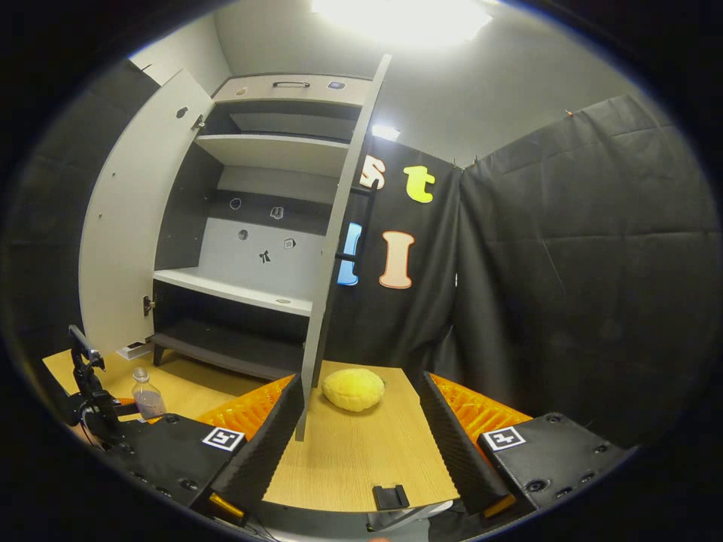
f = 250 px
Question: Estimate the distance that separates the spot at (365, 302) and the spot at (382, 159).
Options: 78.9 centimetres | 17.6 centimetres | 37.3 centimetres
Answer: 78.9 centimetres

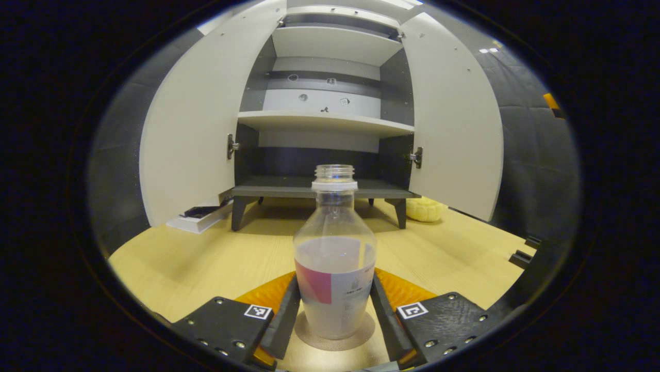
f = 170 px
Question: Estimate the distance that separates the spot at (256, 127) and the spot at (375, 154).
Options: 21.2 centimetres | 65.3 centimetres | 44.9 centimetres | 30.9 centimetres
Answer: 44.9 centimetres

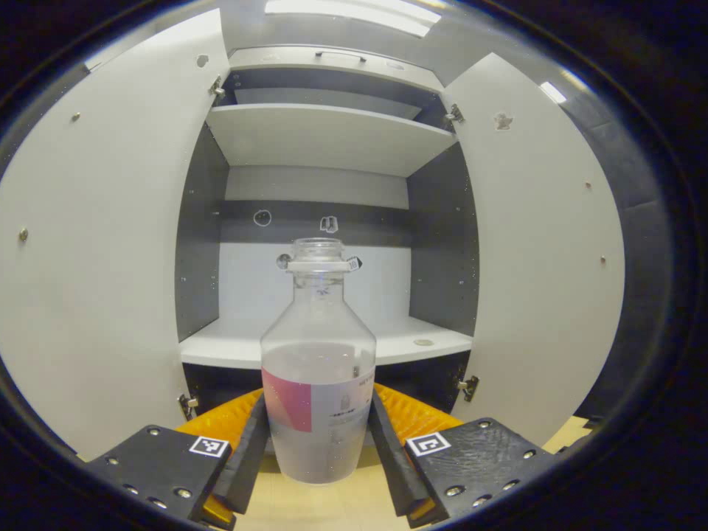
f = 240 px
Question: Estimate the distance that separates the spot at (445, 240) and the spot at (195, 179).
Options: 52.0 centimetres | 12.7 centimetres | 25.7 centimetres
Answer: 52.0 centimetres

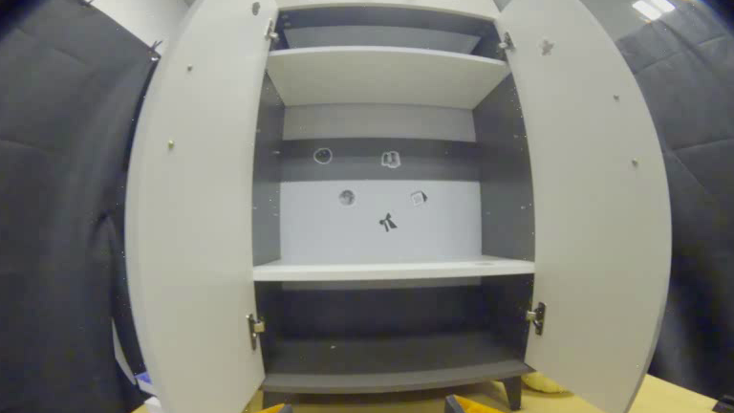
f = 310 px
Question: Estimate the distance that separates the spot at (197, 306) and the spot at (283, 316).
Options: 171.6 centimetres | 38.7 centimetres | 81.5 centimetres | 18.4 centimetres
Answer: 38.7 centimetres

